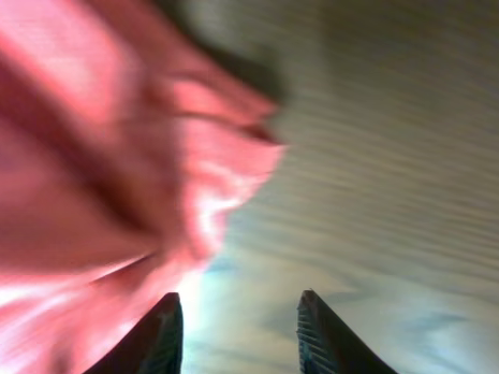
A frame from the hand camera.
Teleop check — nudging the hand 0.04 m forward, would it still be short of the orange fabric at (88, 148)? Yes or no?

yes

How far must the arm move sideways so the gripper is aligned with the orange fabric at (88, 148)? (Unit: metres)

Something like 0.071 m left.

